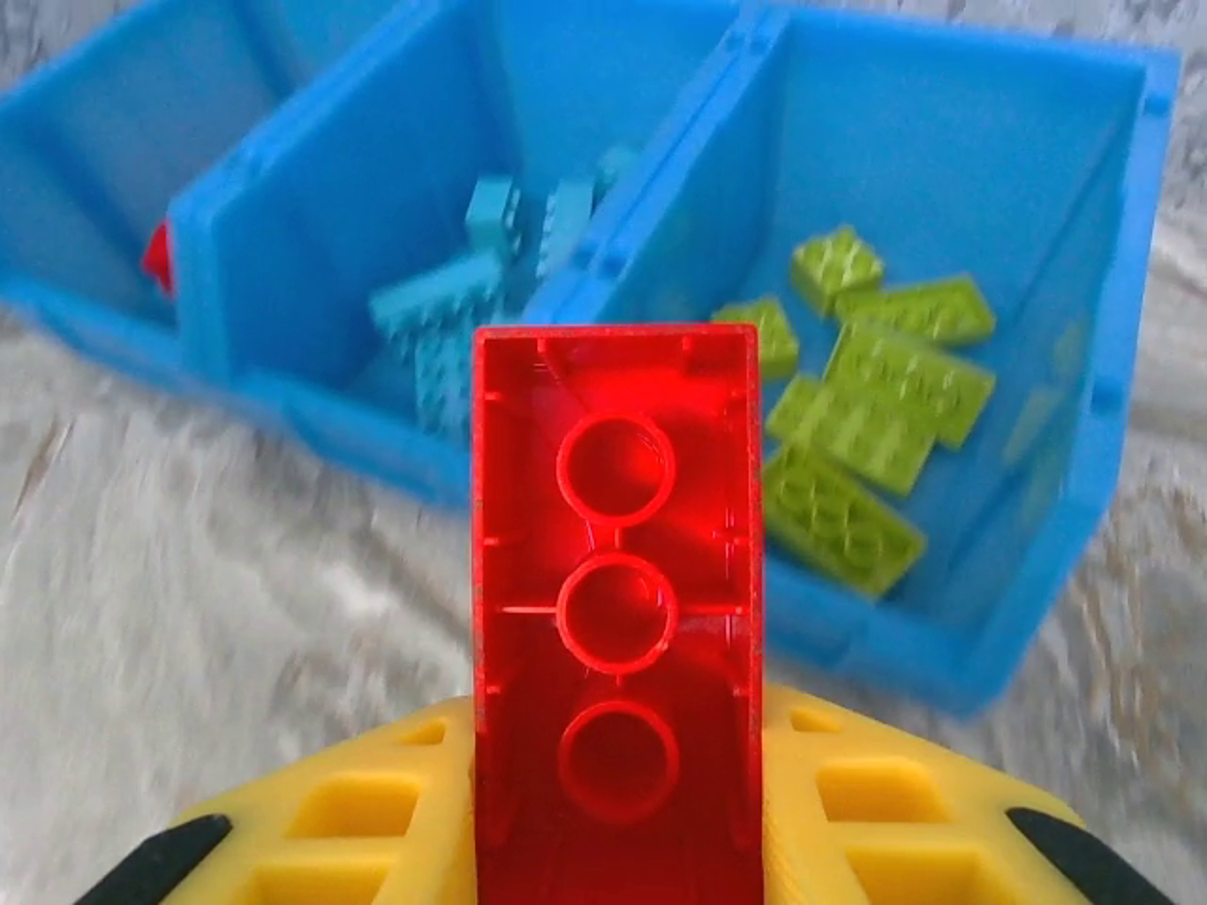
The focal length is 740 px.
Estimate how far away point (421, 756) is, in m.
0.074
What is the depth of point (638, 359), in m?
0.084
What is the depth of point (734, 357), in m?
0.083
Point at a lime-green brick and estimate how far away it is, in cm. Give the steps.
Location: (832, 264)
Opposite edges: (797, 289), (871, 247)
Size in pixels = √((871 − 797)² + (289 − 247)²) = 85 px
Real size ≈ 3.8 cm
Distance = focal length × real size ÷ size in pixels = 740 × 3.8 ÷ 85 = 33.1 cm
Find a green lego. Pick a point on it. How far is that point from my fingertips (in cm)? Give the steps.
Where the fingertips would meet: pixel (614, 732), depth ≈ 9.3 cm
Green lego: pixel (823, 517), depth ≈ 27.6 cm
Ahead = object depth − fingertip depth = 27.6 − 9.3 = 18.3 cm
Right of the fingertips ≈ 8.0 cm
Down from the fingertips ≈ -1.1 cm
Straight-line distance = √(ahead² + right² + down²) = √(18.3² + 8.0² + (-1.1)²) = 20.0 cm
